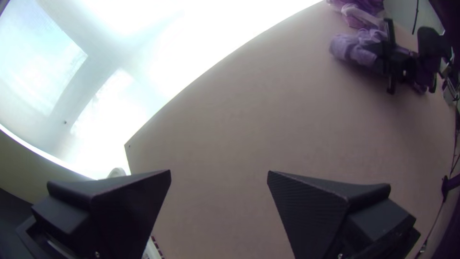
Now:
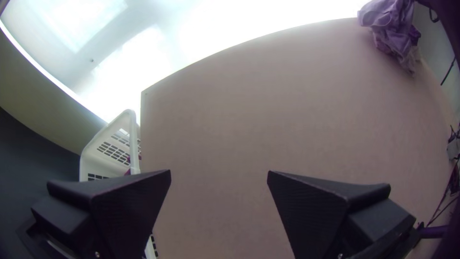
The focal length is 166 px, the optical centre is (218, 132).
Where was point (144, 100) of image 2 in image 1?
[129, 153]
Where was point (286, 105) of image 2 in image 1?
[284, 120]
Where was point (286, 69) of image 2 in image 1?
[270, 80]
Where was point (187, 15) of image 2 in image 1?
[150, 50]
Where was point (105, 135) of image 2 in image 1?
hidden
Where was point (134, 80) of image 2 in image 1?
[114, 133]
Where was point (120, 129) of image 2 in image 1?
hidden
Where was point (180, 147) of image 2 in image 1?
[184, 199]
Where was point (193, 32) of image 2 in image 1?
[160, 67]
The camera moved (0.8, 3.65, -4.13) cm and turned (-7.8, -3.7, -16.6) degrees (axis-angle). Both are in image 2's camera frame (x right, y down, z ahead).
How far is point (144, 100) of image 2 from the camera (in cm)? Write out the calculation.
In image 1: (129, 153)
Lens distortion: too large to triangulate
Depth: about 50.8 cm
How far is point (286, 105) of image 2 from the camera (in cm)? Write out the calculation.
In image 1: (284, 120)
Lens distortion: too large to triangulate
Depth: about 34.1 cm
